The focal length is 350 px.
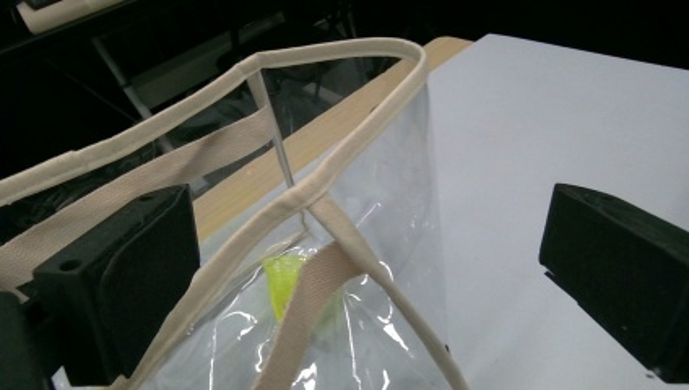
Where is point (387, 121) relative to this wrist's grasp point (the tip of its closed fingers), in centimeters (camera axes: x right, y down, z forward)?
(1.0, -3.7, 5.6)

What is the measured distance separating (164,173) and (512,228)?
0.31 m

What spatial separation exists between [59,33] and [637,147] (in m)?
1.06

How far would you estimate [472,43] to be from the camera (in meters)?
0.64

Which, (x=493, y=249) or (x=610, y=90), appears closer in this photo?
(x=493, y=249)

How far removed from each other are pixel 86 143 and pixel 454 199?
159.4 centimetres

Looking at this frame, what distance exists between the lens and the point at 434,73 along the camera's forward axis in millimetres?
550

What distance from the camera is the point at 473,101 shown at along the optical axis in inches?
19.21

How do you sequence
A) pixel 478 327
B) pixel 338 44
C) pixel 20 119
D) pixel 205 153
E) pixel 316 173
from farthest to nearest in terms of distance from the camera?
pixel 20 119 → pixel 478 327 → pixel 205 153 → pixel 338 44 → pixel 316 173

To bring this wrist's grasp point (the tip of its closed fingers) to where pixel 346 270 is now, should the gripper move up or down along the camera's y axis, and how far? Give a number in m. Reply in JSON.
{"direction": "down", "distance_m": 0.034}

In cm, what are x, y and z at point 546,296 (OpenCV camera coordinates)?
(16.8, 8.4, 29.1)

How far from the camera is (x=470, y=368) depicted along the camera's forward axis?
0.27 m

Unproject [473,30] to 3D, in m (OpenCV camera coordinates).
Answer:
(0.484, -0.620, 1.316)

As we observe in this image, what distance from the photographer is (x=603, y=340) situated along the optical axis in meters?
0.26

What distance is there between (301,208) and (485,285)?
0.23 m

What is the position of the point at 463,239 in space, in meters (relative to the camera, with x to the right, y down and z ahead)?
(0.116, 0.043, 0.343)

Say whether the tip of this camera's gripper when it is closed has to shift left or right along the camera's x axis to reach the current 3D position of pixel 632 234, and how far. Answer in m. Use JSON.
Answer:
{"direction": "right", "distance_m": 0.045}

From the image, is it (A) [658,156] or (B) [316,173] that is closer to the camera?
(B) [316,173]

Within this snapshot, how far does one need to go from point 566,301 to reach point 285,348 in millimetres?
252

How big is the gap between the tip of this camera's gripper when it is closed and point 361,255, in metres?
0.05

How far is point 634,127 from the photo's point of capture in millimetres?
402

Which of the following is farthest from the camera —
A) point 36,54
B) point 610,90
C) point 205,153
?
point 36,54

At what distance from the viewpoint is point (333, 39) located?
124.1 centimetres

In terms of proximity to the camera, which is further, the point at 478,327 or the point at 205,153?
the point at 478,327

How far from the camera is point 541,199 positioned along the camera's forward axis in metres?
0.36

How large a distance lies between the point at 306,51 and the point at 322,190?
117 millimetres

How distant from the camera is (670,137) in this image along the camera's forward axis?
1.255 feet
